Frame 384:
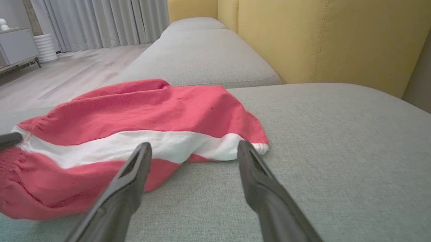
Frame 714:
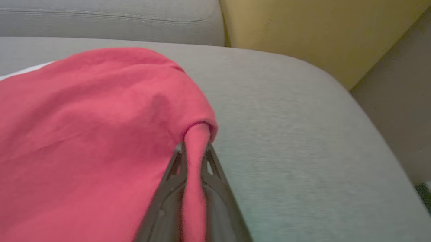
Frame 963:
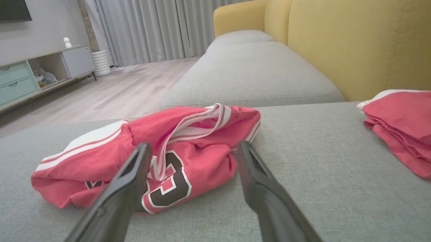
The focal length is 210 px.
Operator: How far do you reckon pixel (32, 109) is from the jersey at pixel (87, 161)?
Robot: 99.4 inches
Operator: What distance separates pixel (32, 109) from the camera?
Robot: 79.2 inches
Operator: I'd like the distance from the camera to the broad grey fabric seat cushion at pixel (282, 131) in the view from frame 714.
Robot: 8.1 inches
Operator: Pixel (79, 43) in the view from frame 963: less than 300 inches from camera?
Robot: Yes
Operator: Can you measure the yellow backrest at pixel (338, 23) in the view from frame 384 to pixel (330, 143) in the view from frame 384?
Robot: 16.2 inches
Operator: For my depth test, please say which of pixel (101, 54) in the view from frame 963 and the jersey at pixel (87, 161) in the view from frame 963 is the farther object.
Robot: Pixel (101, 54) in the view from frame 963
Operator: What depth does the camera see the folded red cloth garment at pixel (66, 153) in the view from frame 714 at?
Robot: 5.4 inches
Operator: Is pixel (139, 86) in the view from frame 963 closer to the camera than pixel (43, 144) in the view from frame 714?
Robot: No
